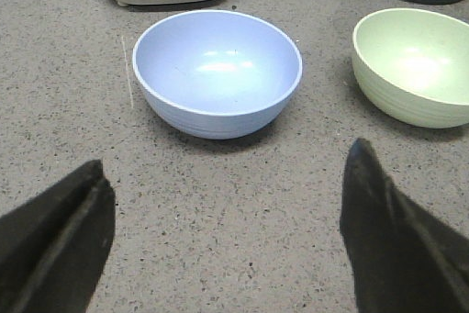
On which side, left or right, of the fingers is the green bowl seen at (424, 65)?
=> Right.
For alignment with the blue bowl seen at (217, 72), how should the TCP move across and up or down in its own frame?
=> Left 1.4 cm, then down 4.9 cm.
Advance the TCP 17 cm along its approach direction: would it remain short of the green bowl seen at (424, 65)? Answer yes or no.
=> Yes.
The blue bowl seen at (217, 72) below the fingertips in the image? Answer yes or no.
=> No.
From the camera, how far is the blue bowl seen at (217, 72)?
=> 40.6 cm.
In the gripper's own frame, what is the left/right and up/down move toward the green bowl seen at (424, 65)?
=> Right 18.4 cm, then down 5.3 cm.
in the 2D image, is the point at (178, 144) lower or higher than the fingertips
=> Higher.
